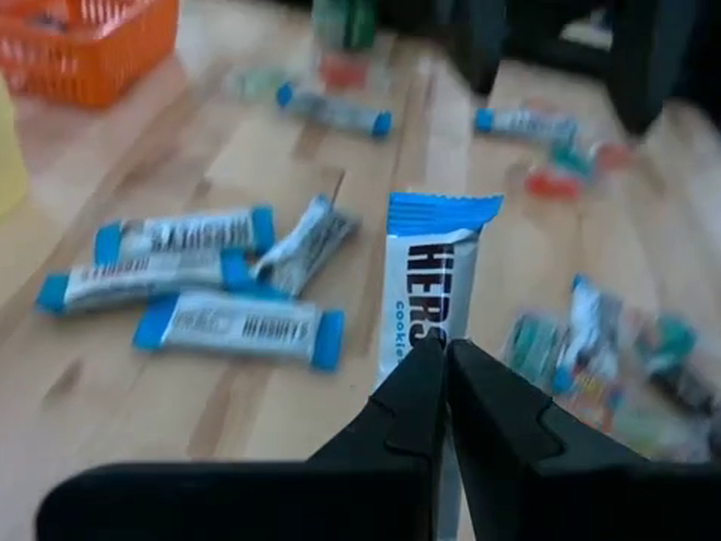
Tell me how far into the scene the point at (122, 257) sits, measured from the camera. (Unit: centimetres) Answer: 26.2 cm
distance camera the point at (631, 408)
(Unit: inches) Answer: 8.8 in
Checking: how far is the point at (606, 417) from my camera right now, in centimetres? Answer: 21.5 cm
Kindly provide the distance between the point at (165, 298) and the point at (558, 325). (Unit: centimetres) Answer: 20.9 cm
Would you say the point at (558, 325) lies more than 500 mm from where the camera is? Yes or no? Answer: no
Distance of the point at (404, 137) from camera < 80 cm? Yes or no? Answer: yes
